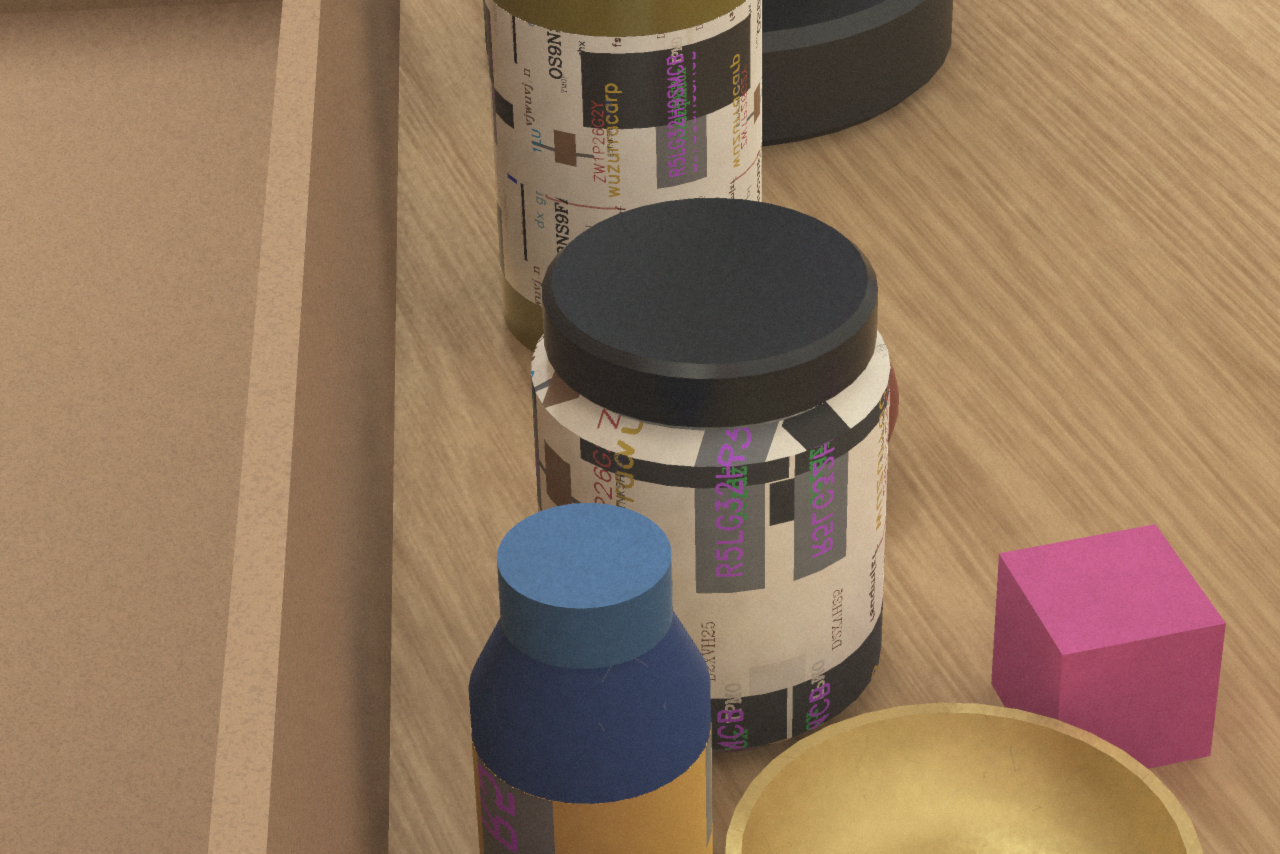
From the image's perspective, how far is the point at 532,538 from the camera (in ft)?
1.66

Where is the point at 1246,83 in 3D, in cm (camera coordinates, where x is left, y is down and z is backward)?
(-17.2, -9.8, -83.2)

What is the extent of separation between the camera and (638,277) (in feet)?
1.87

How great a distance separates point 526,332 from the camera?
0.72 m

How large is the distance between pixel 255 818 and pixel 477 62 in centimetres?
54.1

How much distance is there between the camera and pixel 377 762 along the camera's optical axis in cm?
55.6

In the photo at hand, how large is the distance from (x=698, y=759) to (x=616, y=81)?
208mm

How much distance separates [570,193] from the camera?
690mm

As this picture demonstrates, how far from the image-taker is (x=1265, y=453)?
0.68 m

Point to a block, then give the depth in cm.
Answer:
[1111, 643], 57.1 cm

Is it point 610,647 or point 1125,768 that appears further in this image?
point 1125,768

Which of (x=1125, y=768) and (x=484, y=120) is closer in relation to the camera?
(x=1125, y=768)

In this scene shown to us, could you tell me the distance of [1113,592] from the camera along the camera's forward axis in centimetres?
58.5

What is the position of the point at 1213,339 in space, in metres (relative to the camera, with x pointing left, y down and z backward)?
(-0.142, -0.022, -0.723)

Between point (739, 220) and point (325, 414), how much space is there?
5.80 inches

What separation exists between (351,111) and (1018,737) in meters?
0.18

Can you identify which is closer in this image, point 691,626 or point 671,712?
point 671,712

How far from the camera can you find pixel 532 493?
67.5cm
